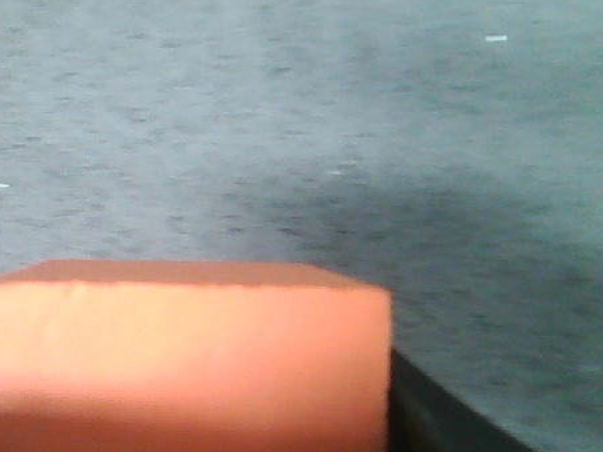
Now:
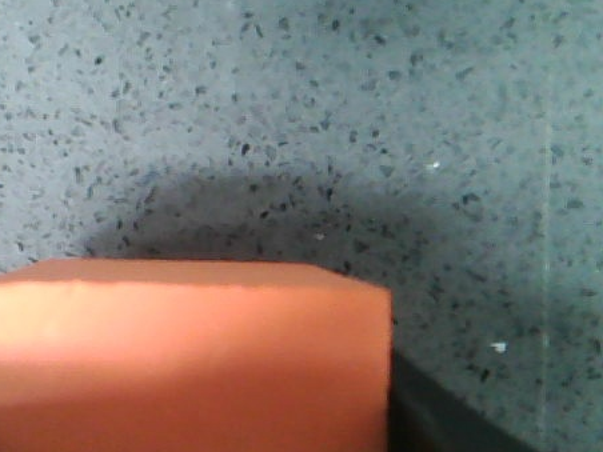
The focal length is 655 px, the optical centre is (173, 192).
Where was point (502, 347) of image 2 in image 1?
hidden
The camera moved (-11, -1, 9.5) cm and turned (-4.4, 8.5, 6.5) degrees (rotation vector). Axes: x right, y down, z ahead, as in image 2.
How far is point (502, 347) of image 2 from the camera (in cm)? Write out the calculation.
In image 1: hidden, so can't triangulate
Depth: about 15.5 cm
